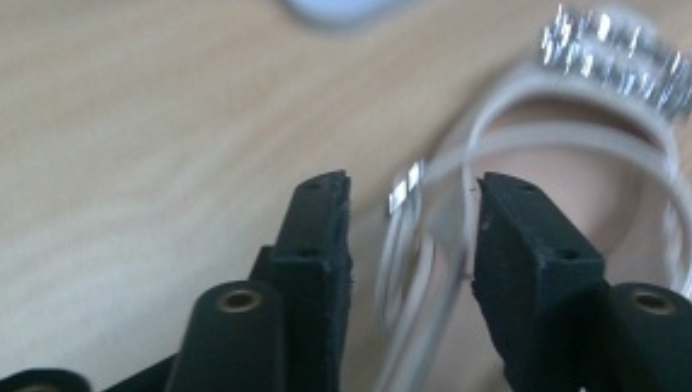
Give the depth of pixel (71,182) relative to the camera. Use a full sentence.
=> Along the camera's viewing axis, pixel (71,182) is 20.2 centimetres out.
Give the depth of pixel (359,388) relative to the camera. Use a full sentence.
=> Along the camera's viewing axis, pixel (359,388) is 17.2 centimetres out.
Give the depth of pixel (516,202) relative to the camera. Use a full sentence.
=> Along the camera's viewing axis, pixel (516,202) is 9.3 centimetres out.
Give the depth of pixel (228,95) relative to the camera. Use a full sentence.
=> Along the camera's viewing axis, pixel (228,95) is 22.3 centimetres out.
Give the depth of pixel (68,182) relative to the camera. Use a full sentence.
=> Along the camera's viewing axis, pixel (68,182) is 20.2 centimetres out.
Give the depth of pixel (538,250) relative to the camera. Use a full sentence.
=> Along the camera's viewing axis, pixel (538,250) is 7.7 centimetres out.
